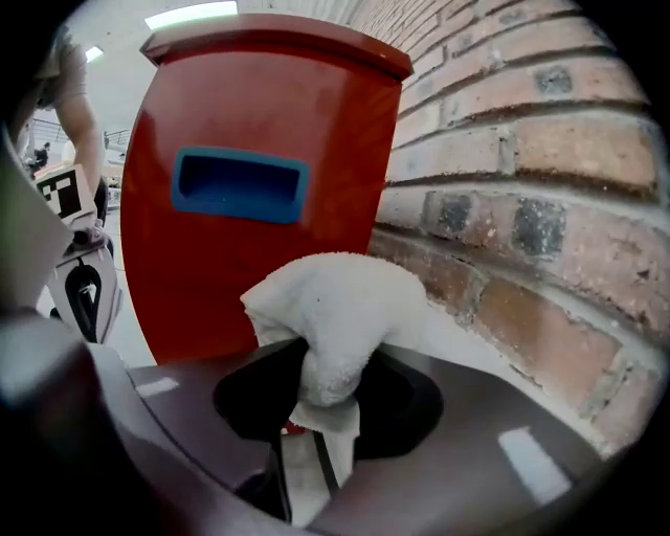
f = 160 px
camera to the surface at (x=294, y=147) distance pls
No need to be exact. 8 cm.
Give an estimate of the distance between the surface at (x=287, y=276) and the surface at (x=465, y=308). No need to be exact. 14 cm.
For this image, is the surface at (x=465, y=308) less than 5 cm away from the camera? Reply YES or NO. NO.
